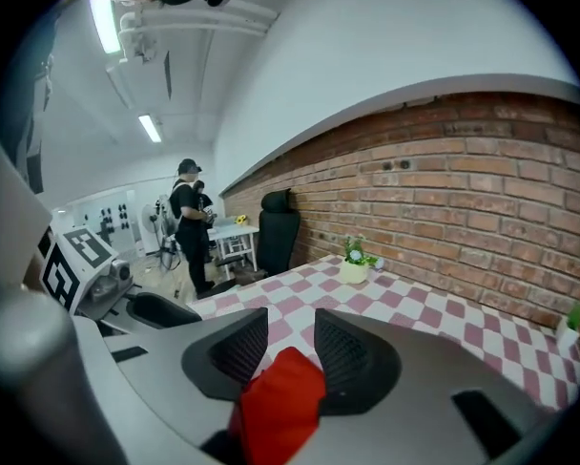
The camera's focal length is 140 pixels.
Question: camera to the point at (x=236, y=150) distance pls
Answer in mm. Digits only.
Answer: 1669

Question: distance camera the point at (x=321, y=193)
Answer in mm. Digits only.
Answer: 813

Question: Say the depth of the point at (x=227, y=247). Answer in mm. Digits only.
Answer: 1643

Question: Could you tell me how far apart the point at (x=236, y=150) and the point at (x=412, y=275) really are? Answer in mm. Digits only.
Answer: 2093

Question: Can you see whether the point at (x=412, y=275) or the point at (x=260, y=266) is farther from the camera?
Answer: point at (x=260, y=266)

